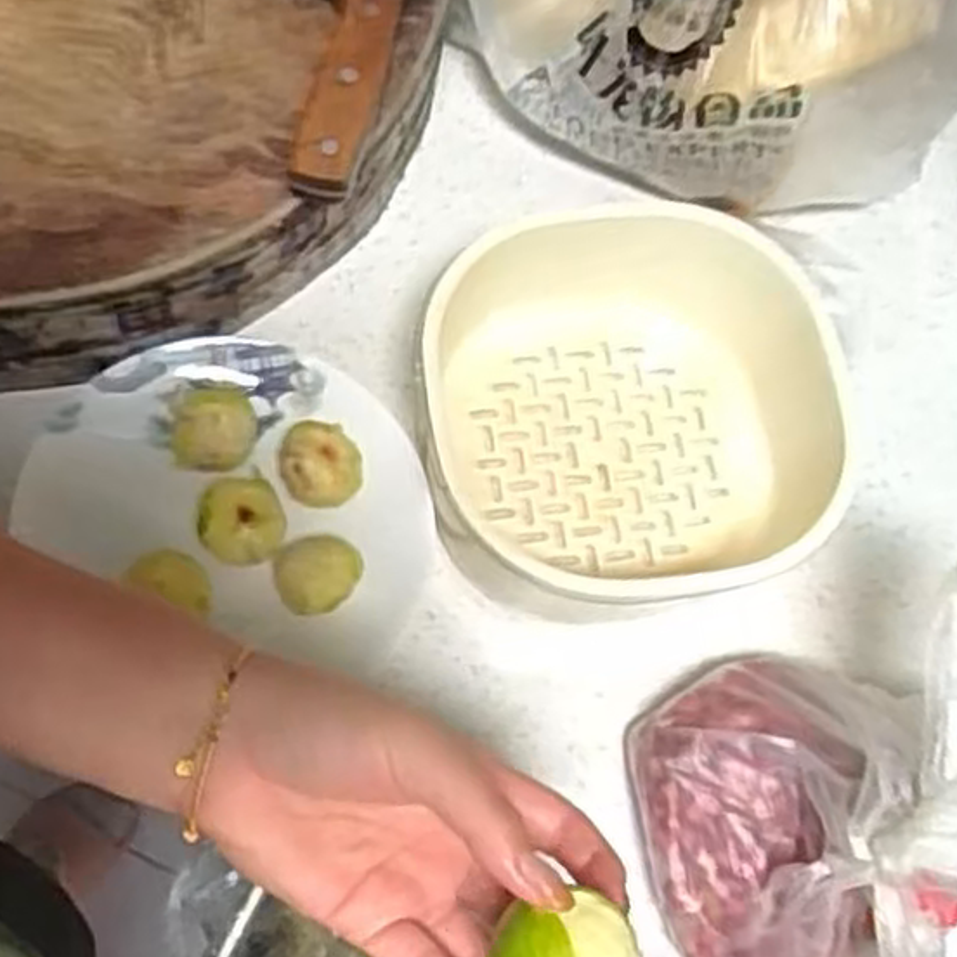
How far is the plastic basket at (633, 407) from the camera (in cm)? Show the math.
Endpoints: (421, 404), (848, 404)
Physical span: about 19.3 cm
Span in the image = 848 - 421 = 427 px
Focal length: about 1210 px
Depth = focal length * physical span / span in the image = 1210 * 19.3 / 427 = 54.7 cm
